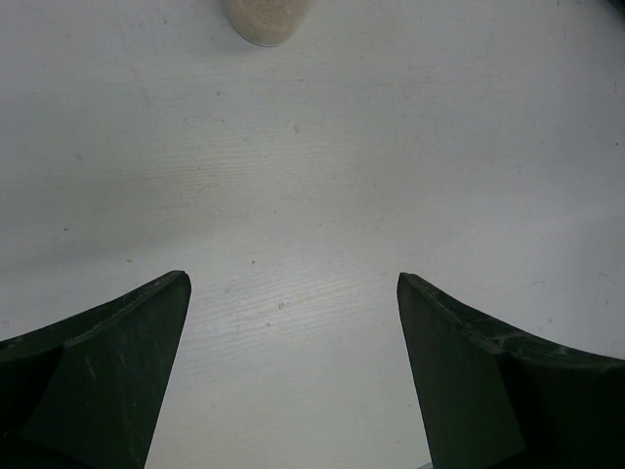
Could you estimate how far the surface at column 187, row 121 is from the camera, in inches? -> Approximately 11.7 in
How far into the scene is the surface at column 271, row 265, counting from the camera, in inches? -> Approximately 12.8 in
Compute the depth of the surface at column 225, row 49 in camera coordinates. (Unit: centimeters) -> Approximately 30.3 cm
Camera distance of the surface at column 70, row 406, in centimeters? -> Approximately 7.6 cm
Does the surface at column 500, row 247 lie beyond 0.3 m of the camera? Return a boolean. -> True
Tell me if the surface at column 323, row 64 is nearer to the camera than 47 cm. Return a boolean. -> True
